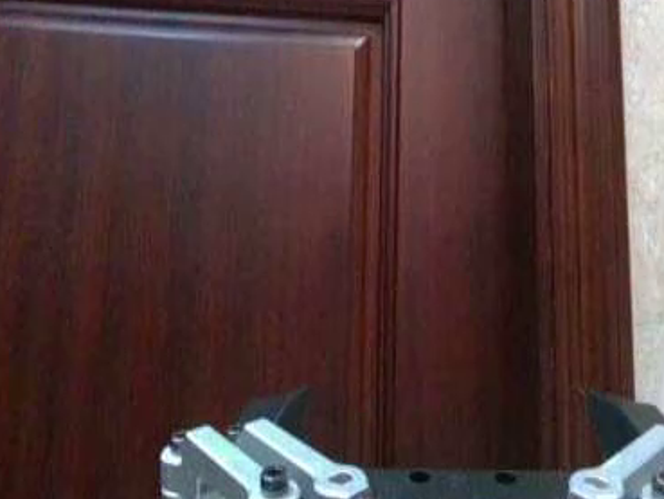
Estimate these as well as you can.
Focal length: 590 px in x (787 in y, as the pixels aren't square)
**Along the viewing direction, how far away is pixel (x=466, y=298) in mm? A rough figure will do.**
586

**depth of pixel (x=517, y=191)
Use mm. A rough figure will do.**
546

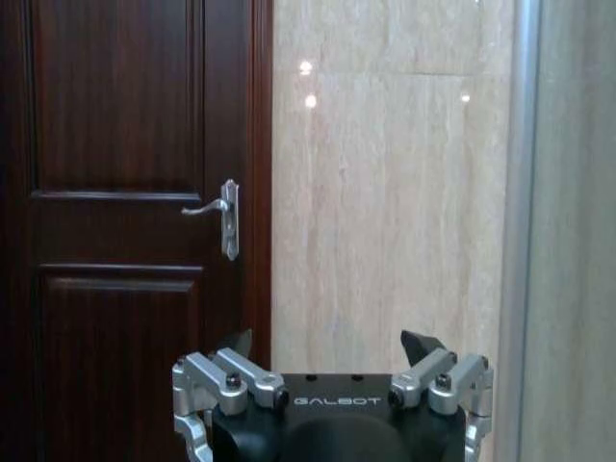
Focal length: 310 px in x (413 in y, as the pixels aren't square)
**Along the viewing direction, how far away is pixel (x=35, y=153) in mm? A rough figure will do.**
765

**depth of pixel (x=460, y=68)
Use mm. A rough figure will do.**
643

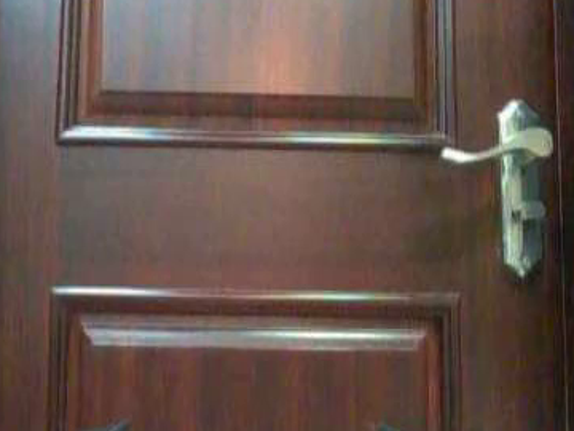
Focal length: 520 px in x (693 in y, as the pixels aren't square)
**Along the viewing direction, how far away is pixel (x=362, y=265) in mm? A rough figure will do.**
581

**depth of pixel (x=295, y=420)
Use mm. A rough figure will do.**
554

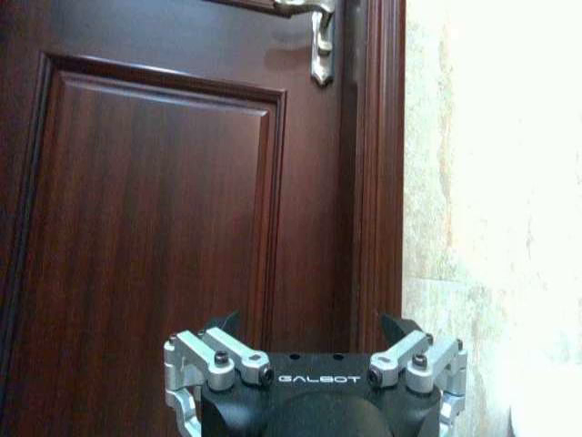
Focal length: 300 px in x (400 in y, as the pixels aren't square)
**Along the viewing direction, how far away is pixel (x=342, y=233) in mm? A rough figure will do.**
530

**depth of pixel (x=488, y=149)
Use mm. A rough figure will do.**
527

